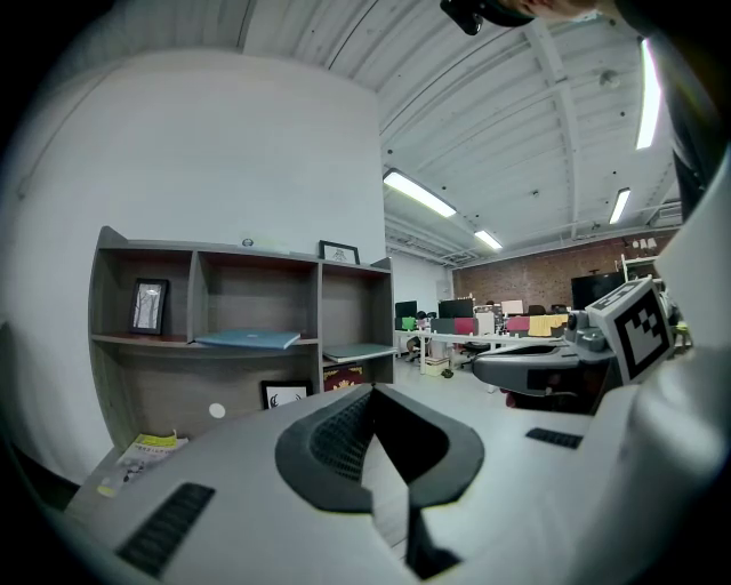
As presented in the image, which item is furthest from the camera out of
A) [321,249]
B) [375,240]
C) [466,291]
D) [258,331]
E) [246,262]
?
[466,291]

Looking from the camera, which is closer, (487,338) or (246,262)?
(246,262)

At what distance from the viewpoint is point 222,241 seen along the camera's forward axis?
1.362 feet

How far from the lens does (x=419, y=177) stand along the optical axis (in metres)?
2.02

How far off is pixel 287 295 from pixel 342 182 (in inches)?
21.00

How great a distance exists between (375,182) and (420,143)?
55.50 inches

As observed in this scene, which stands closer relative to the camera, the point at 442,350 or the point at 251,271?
the point at 251,271

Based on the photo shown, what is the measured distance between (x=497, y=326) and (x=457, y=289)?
3451mm

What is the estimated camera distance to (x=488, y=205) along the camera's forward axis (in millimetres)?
2454

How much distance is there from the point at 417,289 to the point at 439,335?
7.008 ft

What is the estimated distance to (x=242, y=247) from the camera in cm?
35.1

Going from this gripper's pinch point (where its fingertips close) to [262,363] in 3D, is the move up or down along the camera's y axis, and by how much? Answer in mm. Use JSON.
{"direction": "down", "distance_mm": 150}

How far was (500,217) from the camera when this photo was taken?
9.087ft

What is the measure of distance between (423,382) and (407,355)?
5.596 feet

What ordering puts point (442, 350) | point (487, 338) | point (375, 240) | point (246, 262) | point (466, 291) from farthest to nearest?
1. point (466, 291)
2. point (442, 350)
3. point (487, 338)
4. point (375, 240)
5. point (246, 262)

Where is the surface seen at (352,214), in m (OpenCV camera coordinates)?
(-0.068, -0.343, 0.680)

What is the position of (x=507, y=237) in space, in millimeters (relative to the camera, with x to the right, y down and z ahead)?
(3463, -1479, 3500)

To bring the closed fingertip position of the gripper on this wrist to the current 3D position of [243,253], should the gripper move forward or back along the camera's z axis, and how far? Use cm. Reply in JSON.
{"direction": "forward", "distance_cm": 23.9}

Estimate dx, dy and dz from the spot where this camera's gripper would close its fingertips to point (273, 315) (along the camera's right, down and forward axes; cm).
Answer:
(-29.9, 0.7, 37.9)

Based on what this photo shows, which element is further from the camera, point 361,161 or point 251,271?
point 361,161

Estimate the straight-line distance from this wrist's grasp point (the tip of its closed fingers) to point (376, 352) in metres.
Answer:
0.41

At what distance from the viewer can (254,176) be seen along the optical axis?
1.535 ft

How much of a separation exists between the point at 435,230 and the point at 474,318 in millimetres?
2121

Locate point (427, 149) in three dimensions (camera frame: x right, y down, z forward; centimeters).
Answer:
(66.5, -166.0, 154.1)

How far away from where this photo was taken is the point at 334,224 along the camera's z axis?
2.065 feet

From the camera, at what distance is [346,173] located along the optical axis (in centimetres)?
68.2

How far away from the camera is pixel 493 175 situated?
176.7 centimetres
